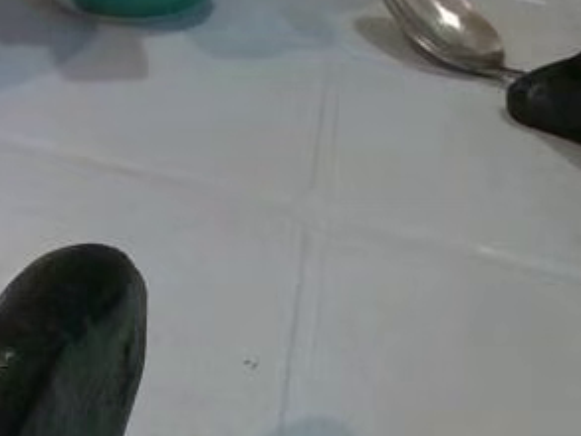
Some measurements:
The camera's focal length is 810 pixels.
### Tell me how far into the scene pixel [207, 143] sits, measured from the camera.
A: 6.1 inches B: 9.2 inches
B

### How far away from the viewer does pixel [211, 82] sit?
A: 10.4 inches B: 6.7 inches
A

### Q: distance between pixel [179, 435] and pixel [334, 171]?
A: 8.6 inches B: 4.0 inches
B

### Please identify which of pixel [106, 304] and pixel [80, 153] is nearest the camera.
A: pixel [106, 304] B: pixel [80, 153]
A

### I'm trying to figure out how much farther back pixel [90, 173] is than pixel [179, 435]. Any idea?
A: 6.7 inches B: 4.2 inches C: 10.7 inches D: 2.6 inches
D

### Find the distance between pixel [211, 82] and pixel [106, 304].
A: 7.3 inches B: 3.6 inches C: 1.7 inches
A

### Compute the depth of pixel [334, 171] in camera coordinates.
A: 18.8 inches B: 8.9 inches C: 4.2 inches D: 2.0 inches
B

